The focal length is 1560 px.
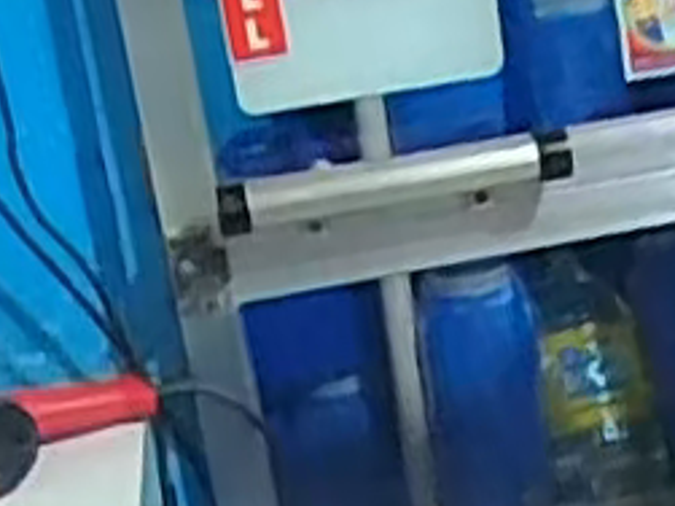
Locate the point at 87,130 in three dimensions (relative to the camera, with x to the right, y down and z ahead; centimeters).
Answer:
(-20.5, -10.1, 130.0)

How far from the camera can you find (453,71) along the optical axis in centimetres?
134.4

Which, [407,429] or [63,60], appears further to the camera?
[407,429]

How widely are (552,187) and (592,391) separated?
106.9cm

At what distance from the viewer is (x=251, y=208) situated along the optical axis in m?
1.23

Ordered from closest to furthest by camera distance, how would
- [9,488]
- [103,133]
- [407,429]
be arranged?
[9,488] → [103,133] → [407,429]

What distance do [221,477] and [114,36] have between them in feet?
1.30

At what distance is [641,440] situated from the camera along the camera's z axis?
2.45m

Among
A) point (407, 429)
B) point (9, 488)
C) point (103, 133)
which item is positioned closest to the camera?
point (9, 488)

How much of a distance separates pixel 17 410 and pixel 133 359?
0.489 ft

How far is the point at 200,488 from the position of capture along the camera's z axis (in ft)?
4.51

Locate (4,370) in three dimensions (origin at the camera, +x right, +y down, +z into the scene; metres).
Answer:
(-0.285, 0.100, 1.365)

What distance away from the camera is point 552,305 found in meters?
2.14

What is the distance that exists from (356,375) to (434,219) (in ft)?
3.58

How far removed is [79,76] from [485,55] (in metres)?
0.34

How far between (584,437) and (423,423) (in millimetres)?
278

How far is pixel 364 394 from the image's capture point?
7.710ft

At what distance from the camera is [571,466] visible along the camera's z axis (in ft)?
7.98

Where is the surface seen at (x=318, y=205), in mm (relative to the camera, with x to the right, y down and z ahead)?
(-15, -38, 1253)

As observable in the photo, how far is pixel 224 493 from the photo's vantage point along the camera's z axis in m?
1.40

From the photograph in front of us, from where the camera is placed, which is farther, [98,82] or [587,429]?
[587,429]

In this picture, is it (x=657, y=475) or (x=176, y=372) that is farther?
(x=657, y=475)

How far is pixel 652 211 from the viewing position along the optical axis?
1.41 metres
